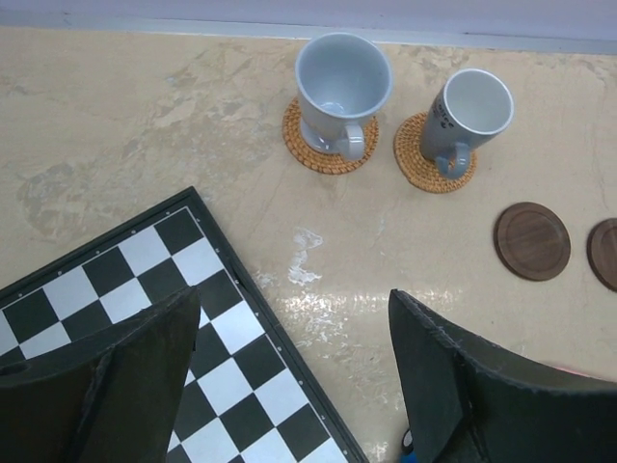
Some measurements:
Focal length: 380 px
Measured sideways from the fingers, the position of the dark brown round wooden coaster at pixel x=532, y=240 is 25.2 centimeters to the right.
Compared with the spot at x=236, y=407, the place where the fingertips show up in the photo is higher.
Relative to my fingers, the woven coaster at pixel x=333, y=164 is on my right.
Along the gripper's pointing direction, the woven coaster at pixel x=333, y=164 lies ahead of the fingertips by 24.8 centimeters.
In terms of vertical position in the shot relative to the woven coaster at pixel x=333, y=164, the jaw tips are further down.
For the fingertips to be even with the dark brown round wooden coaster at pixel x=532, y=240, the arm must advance 18.9 centimeters.
